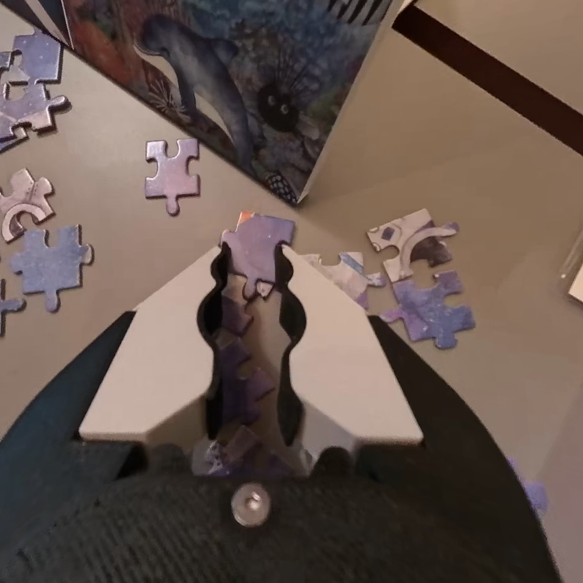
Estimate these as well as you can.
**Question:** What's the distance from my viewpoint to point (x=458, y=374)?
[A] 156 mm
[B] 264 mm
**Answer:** A

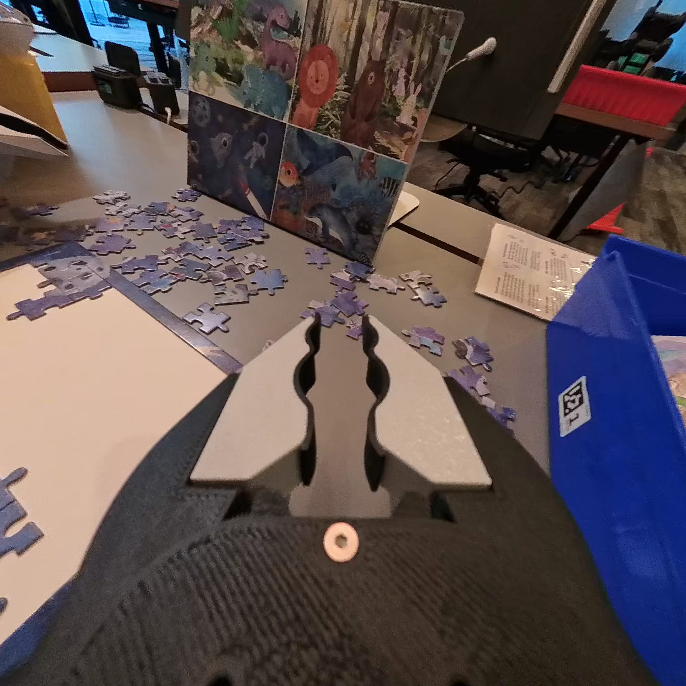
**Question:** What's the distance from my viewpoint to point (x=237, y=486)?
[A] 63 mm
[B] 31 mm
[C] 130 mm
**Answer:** A

